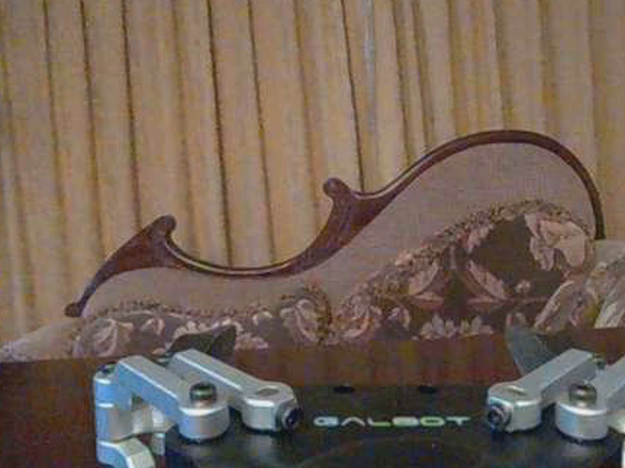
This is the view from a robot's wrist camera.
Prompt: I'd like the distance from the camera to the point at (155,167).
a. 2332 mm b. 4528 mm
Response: a.

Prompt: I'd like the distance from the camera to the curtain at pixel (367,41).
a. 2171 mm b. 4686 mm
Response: a.

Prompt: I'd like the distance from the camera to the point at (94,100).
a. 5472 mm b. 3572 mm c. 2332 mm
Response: c.

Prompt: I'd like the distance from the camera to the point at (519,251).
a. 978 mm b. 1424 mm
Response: b.

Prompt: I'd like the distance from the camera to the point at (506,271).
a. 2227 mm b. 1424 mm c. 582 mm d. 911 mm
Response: b.

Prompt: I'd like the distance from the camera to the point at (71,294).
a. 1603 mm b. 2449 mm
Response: b.

